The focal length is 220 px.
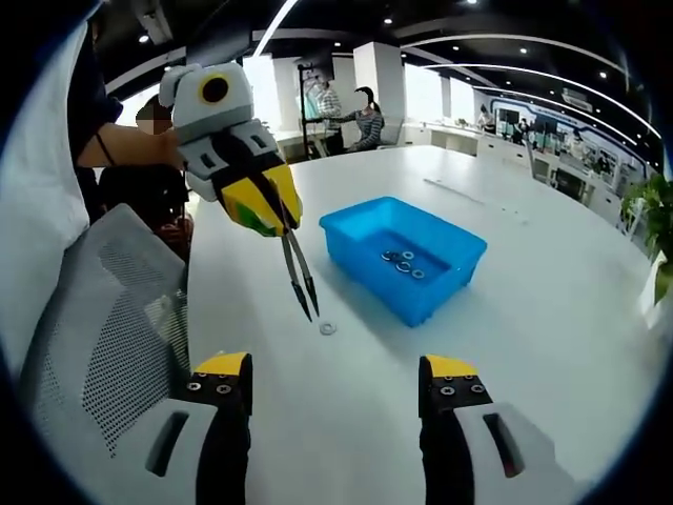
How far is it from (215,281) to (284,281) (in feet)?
0.335

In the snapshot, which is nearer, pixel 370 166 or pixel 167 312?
pixel 167 312

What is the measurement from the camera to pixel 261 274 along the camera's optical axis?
272mm

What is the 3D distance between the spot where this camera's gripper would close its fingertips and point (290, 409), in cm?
6.7

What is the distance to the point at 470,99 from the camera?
4.133 metres

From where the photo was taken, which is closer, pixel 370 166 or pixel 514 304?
pixel 514 304

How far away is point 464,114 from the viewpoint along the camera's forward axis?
430.7cm

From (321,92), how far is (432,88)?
162.43 inches

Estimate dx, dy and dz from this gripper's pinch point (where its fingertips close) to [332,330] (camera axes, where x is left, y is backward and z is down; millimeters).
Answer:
(9, -72, 6)

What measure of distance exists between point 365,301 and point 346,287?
0.029m

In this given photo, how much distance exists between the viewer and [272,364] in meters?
0.170

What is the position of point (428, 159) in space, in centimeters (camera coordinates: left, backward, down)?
(-35.3, -76.3, -38.5)

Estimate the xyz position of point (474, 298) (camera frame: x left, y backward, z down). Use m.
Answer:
(-0.150, -0.209, 0.045)

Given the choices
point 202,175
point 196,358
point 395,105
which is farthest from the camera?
point 395,105

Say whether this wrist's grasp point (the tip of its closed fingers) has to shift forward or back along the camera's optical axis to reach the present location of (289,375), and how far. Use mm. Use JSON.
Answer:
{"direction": "forward", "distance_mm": 36}

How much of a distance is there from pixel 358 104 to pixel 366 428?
496.3 centimetres

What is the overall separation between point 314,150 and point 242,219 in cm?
253.0

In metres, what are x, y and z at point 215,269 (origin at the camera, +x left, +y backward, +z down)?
(0.179, -0.287, 0.018)

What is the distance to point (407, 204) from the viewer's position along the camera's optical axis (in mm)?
288

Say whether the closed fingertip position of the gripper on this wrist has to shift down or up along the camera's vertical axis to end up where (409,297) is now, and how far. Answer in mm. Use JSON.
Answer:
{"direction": "up", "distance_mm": 29}

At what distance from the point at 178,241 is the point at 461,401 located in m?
0.919

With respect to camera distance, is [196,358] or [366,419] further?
[196,358]

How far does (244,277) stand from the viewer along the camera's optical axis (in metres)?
0.269

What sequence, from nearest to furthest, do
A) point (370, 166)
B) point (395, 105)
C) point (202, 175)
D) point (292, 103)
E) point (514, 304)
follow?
point (202, 175)
point (514, 304)
point (370, 166)
point (292, 103)
point (395, 105)

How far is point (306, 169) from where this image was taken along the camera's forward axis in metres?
0.697

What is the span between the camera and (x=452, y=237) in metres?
0.238

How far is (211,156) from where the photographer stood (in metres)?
0.138
